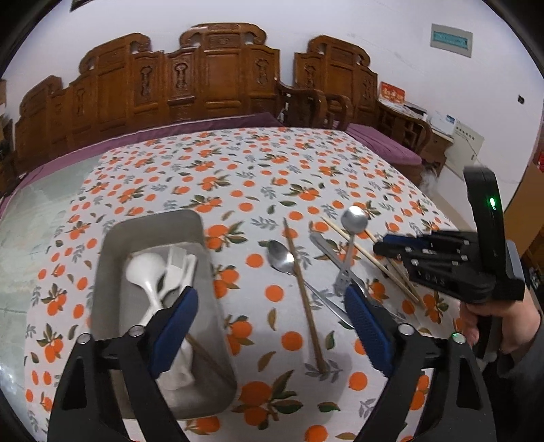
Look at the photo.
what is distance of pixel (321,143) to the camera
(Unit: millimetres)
569 millimetres
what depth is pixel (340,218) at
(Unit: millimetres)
326 millimetres
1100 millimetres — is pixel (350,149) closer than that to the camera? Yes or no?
yes
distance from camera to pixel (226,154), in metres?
0.456 metres
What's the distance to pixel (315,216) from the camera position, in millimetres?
321 millimetres
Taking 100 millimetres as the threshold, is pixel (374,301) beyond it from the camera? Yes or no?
yes
